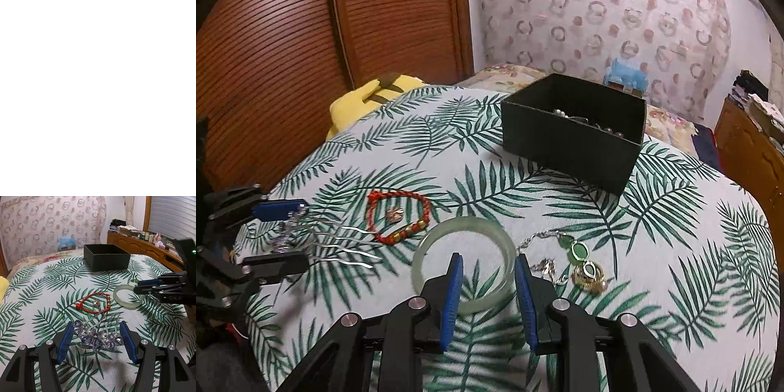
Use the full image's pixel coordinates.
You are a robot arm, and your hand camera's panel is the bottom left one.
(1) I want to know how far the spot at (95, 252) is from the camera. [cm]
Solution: roughly 36.7cm
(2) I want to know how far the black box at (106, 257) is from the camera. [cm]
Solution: roughly 26.7cm
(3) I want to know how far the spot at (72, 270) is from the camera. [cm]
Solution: roughly 29.2cm
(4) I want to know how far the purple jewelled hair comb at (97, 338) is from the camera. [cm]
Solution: roughly 10.0cm
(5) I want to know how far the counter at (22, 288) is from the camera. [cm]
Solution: roughly 21.7cm
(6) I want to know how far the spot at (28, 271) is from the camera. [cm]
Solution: roughly 28.8cm
